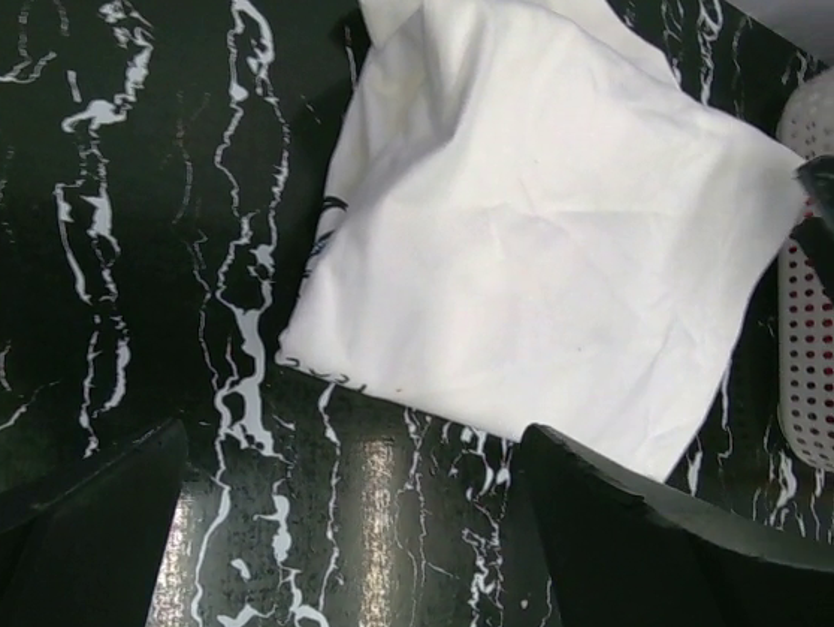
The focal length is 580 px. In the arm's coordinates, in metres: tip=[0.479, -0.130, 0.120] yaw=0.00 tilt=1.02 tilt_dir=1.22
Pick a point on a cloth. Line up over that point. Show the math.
Cloth: pixel (550, 232)
Where the gripper would land: (230, 424)
Error right in the image ≈ 0.122 m
Error up in the image ≈ 0.085 m
Image right, in the arm's axes = (cos(yaw), sin(yaw)) = (cos(0.00), sin(0.00)) = (1.000, 0.000)
Image up, in the arm's axes = (-sin(yaw), cos(yaw)) = (0.000, 1.000)
Move = error right · image right + error up · image up = 0.122 · (1.000, 0.000) + 0.085 · (0.000, 1.000) = (0.122, 0.085) m
Goal = tip + move = (0.479, -0.130) + (0.122, 0.085) = (0.601, -0.045) m
Distance to move = √(0.122² + 0.085²) = 0.149 m
Lined up before the move (within 0.02 m)? 0.149 ≥ 0.02, so no
